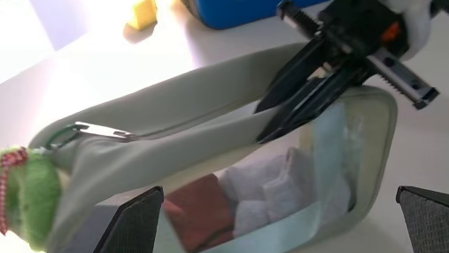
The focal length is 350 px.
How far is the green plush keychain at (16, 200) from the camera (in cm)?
21.1
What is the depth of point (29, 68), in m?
0.56
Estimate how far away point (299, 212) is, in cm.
26.2
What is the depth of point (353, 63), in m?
0.21
